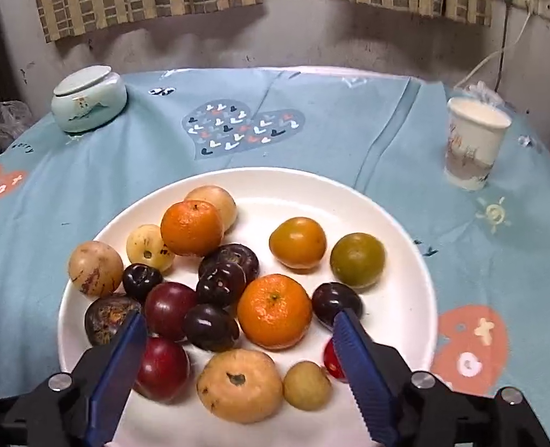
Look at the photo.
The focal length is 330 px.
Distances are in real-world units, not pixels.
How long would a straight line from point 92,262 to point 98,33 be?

1.223 m

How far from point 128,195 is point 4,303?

0.175 m

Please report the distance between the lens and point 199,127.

0.430 m

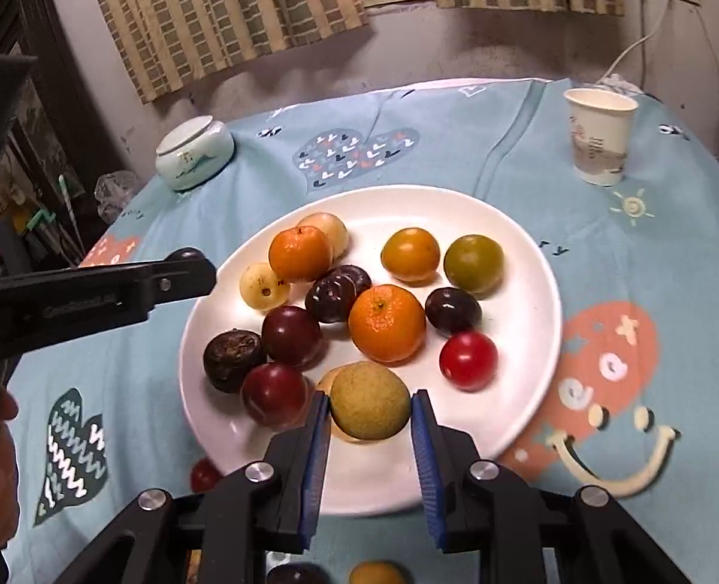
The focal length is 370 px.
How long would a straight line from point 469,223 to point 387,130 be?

0.249 m

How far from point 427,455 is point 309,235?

0.193 m

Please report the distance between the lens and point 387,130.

0.454 m

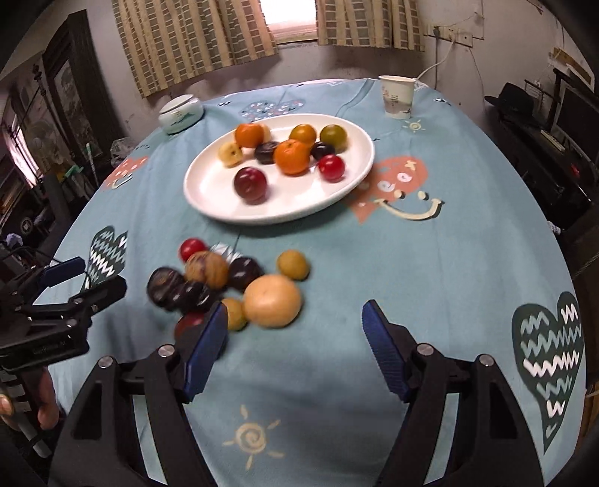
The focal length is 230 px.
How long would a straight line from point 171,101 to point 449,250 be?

0.744 m

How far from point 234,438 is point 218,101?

0.787 m

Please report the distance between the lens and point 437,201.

0.225 m

